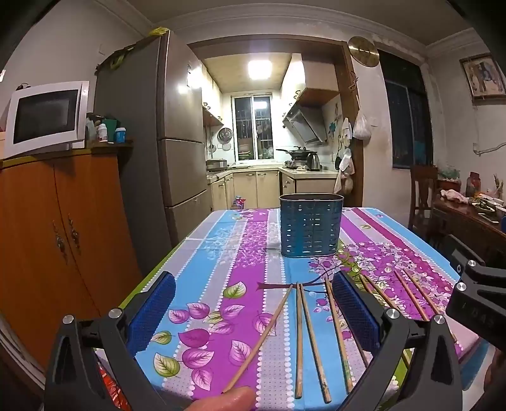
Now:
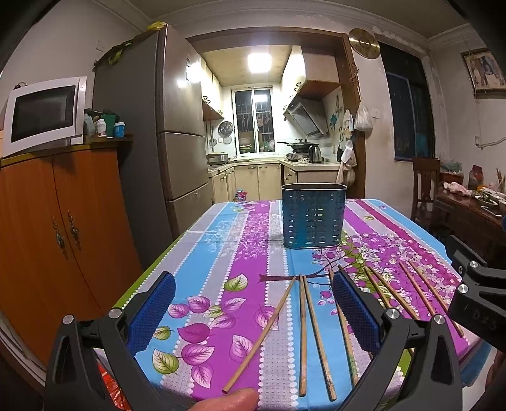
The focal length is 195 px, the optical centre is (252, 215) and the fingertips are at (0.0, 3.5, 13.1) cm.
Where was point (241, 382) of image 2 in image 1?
[240, 384]
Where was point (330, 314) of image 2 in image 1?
[326, 320]
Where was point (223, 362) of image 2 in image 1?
[222, 365]
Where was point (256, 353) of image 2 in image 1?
[254, 357]
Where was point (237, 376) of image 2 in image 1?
[236, 379]
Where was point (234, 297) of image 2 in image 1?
[233, 303]
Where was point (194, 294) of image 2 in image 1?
[194, 300]
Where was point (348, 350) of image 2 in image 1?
[342, 355]
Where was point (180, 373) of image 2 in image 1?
[181, 376]
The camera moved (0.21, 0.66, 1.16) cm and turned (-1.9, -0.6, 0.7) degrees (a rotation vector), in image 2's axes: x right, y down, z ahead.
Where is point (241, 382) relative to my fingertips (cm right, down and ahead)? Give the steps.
Same point in image 1: (240, 384)
Lens distortion: too large to triangulate
Estimated depth: about 16.3 cm
Right of the camera: about -1.3 cm
Down from the camera: about 19.3 cm
From the fingertips = (right, down, depth) - fingertips = (-1.3, 19.3, 16.3) - (0.0, 3.5, 13.1) = (-1.3, 15.8, 3.2) cm
Between the fingers? no
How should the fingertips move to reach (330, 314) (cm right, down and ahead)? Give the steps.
Same point in image 1: (326, 320)
Lens distortion: too large to triangulate
Estimated depth: about 25.2 cm
Right of the camera: about 11.9 cm
Down from the camera: about 15.0 cm
From the fingertips = (right, down, depth) - fingertips = (11.9, 15.0, 25.2) - (0.0, 3.5, 13.1) = (11.9, 11.5, 12.1) cm
Between the fingers? no
